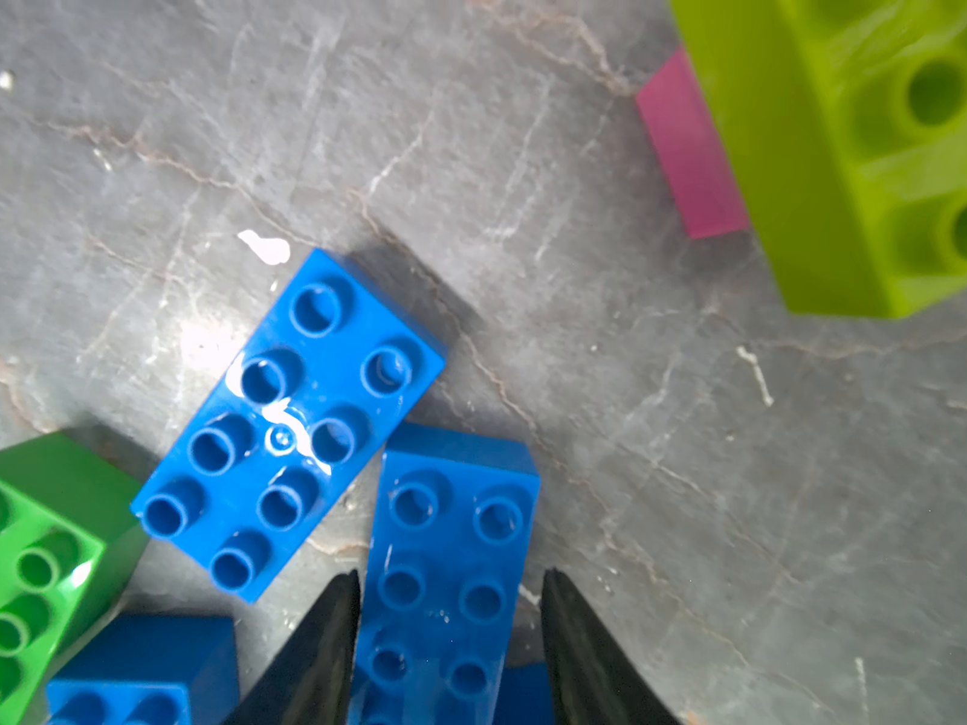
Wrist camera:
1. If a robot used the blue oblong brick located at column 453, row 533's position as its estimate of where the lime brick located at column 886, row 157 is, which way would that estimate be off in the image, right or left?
left
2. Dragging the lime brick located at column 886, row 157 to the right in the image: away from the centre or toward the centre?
away from the centre
